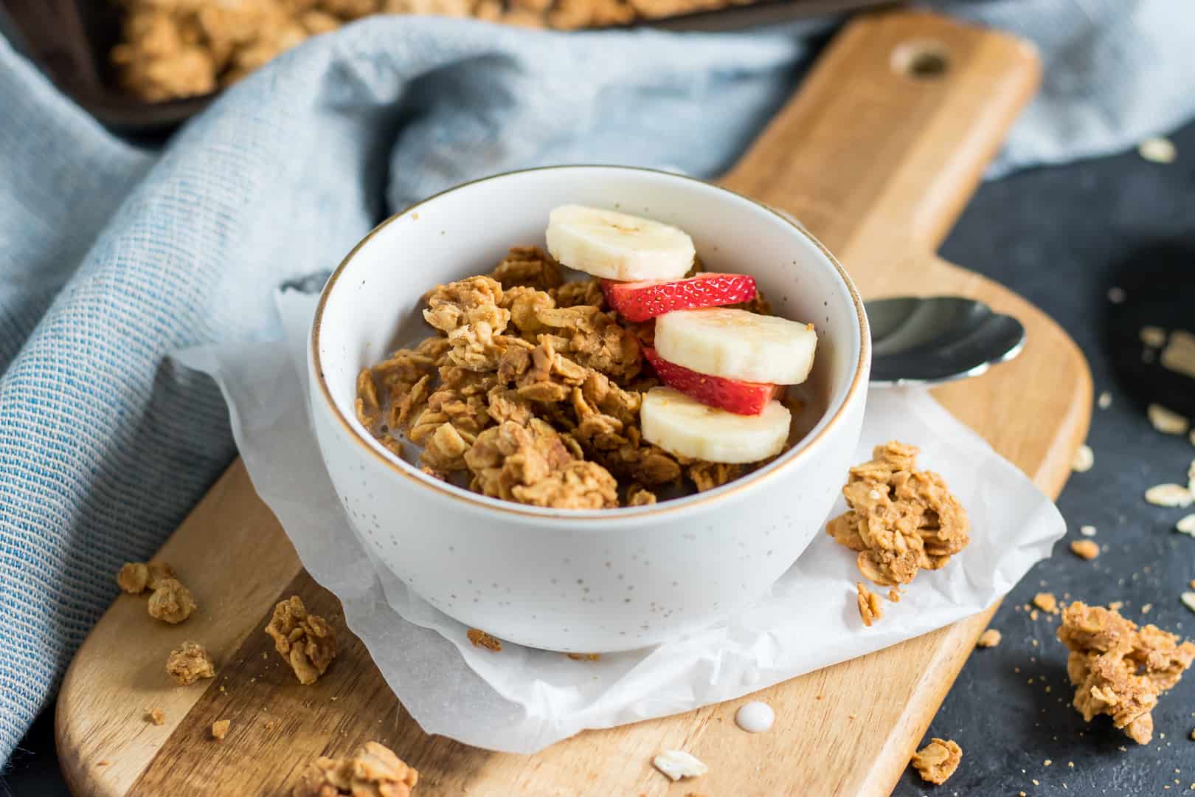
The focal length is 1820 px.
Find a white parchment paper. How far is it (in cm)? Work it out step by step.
Pixel: (618, 679)
Edges: (295, 547), (1048, 553)
Apparent size = sqrt((1048 - 295)^2 + (553 - 547)^2) = 753 px
Actual size: about 16.3 cm
Depth = focal length * actual size / apparent size = 1820 * 16.3 / 753 = 39.4 cm
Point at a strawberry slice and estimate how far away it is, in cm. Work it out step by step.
Pixel: (676, 294)
Edges: (606, 300), (754, 287)
Apparent size = sqrt((754 - 606)^2 + (300 - 287)^2) = 149 px
Actual size: about 3.1 cm
Depth = focal length * actual size / apparent size = 1820 * 3.1 / 149 = 37.9 cm
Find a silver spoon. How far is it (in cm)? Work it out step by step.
Pixel: (937, 339)
Edges: (871, 342), (1024, 335)
Apparent size = sqrt((1024 - 871)^2 + (342 - 335)^2) = 153 px
Actual size: about 3.8 cm
Depth = focal length * actual size / apparent size = 1820 * 3.8 / 153 = 45.2 cm
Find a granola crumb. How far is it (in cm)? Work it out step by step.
Pixel: (899, 517)
Edges: (873, 452), (921, 569)
Apparent size = sqrt((921 - 873)^2 + (569 - 452)^2) = 126 px
Actual size: about 2.8 cm
Depth = focal length * actual size / apparent size = 1820 * 2.8 / 126 = 40.4 cm
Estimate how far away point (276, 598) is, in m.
0.403
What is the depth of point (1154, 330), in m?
0.517
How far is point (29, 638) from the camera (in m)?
0.393
